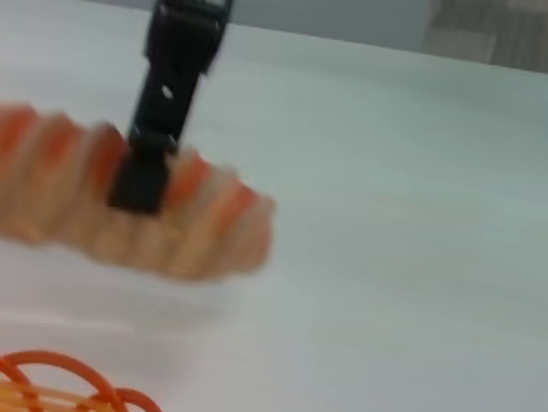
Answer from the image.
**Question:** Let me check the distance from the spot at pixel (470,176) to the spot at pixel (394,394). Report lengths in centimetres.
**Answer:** approx. 21.6 cm

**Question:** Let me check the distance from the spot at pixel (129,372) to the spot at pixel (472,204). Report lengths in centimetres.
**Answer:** approx. 22.6 cm

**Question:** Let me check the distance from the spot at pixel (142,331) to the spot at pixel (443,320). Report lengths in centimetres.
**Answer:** approx. 12.2 cm

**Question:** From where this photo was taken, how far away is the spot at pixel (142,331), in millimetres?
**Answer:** approx. 433 mm

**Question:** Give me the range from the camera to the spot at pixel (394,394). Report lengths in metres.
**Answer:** approx. 0.406 m

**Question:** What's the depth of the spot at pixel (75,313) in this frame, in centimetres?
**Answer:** approx. 44.2 cm

